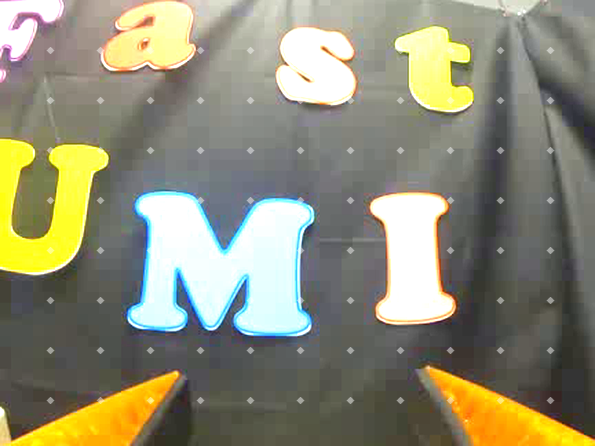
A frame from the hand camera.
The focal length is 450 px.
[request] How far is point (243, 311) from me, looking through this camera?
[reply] Measured from the camera, point (243, 311) is 0.851 meters away.
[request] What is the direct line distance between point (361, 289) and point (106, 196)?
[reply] Straight-line distance, point (361, 289) to point (106, 196): 0.575 meters.
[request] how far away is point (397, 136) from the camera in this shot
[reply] The distance between the lens and point (397, 136) is 0.985 meters.
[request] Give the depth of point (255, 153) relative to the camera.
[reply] From the viewpoint of this photo, point (255, 153) is 0.934 meters away.
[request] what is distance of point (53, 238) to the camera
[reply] Point (53, 238) sits 0.822 meters from the camera.
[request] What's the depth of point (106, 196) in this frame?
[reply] From the look of it, point (106, 196) is 0.872 meters from the camera.
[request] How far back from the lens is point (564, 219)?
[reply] The camera is separated from point (564, 219) by 0.841 meters.
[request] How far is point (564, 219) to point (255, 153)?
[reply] The Euclidean distance from point (564, 219) to point (255, 153) measures 0.699 meters.
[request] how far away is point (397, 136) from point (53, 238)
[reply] The distance of point (53, 238) from point (397, 136) is about 0.805 meters.
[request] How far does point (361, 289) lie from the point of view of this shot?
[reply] From the viewpoint of this photo, point (361, 289) is 0.886 meters away.
